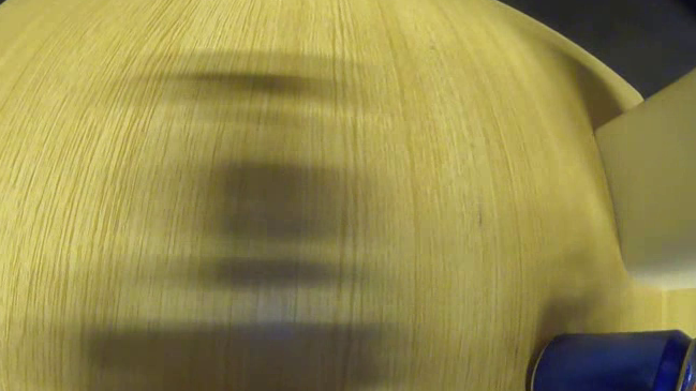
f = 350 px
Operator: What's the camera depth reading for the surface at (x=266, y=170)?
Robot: 6.8 in
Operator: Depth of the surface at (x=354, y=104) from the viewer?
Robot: 8.2 in
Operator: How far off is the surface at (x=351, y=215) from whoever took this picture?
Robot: 7.0 in
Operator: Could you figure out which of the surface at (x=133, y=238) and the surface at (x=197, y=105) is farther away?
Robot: the surface at (x=197, y=105)
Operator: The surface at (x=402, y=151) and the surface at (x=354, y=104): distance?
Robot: 1.7 in
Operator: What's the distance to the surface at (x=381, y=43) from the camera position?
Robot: 9.5 in
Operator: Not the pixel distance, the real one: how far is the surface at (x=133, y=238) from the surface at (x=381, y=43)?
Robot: 8.9 in
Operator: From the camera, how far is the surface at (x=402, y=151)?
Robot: 8.0 in
